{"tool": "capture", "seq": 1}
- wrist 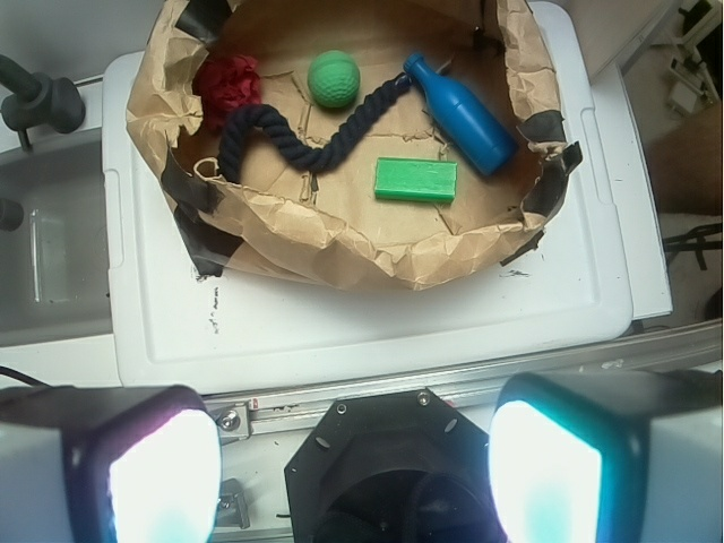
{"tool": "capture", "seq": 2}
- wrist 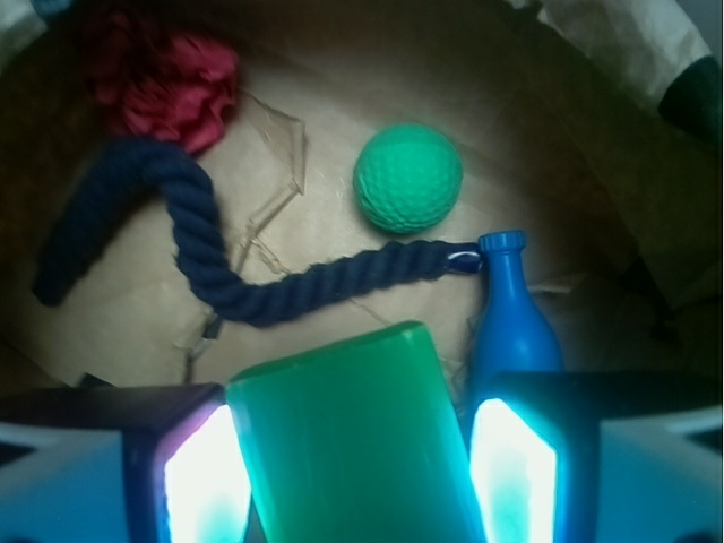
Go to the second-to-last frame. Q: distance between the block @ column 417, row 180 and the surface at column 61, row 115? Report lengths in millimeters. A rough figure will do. 335
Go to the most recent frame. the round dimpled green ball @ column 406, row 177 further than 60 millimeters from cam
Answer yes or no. Yes.
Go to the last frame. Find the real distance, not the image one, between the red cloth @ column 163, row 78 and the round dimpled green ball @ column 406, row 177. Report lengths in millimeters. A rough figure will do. 94
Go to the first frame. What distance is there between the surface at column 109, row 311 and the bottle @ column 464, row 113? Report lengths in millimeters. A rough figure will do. 334
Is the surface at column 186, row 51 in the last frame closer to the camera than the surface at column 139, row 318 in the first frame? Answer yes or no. Yes.
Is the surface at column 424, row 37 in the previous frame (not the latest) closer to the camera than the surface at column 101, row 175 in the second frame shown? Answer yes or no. No.
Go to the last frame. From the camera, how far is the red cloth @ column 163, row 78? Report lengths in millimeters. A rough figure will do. 129
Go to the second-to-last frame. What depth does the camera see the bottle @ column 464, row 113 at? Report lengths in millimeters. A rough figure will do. 272
